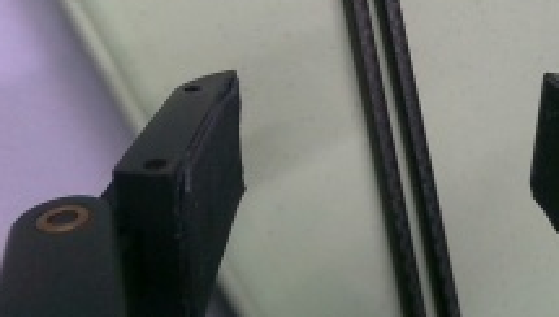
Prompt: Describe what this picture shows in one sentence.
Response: Two thin, dark rods lie side by side on a pale surface between the black fingers of a gripper, with a purplish area at the left.

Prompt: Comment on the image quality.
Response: Slightly blurry and grainy

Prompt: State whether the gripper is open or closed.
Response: Open

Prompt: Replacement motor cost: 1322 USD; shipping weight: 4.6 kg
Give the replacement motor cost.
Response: 1322 USD

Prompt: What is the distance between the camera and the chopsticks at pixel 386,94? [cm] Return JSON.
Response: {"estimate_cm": 14.6}

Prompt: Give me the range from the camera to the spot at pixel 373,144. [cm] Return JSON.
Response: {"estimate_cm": 14.2}

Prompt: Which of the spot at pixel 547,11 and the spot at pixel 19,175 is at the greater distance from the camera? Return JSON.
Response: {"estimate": "spot at pixel 547,11"}

